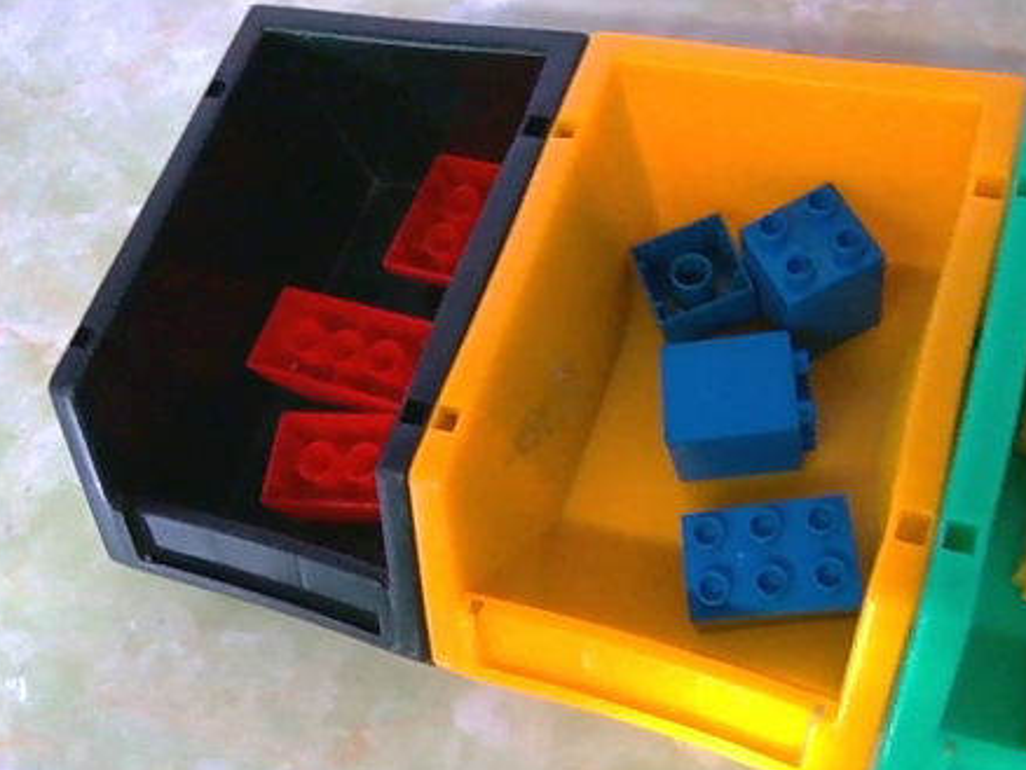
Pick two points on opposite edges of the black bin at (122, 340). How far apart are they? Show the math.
Actual size ≈ 18.3 cm
Edges: (219, 589), (370, 17)
Apparent size = √((370 − 219)² + (589 − 17)²) = 592 px
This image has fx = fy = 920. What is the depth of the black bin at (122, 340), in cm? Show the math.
Distance from the camera = focal length × actual size ÷ apparent size = 920 × 18.3 ÷ 592 = 28.4 cm
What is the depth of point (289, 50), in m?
0.293
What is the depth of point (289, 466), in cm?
29.6
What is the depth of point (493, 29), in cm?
26.8
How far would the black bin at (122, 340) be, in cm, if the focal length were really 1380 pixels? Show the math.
Distance from the camera = focal length × actual size ÷ apparent size = 1380 × 18.3 ÷ 592 = 42.7 cm
